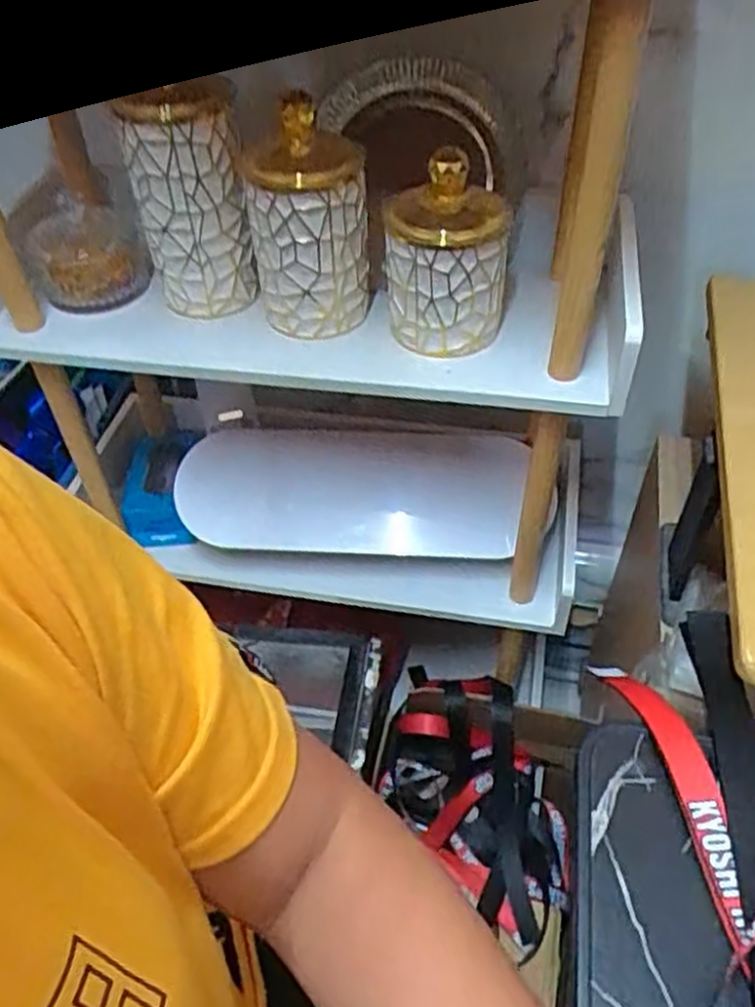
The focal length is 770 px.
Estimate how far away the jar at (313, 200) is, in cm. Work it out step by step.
Endpoints: (298, 90), (311, 340)
Actual span ≈ 23.2 cm
Span in the image = sqrt((311 - 298)^2 + (340 - 90)^2) = 250 px
Distance = focal length * actual span / span in the image = 770 * 23.2 / 250 = 71.5 cm
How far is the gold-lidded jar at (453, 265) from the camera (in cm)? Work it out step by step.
Endpoints: (445, 146), (445, 358)
Actual span ≈ 19.0 cm
Span in the image = 358 - 146 = 212 px
Distance = focal length * actual span / span in the image = 770 * 19.0 / 212 = 69.0 cm
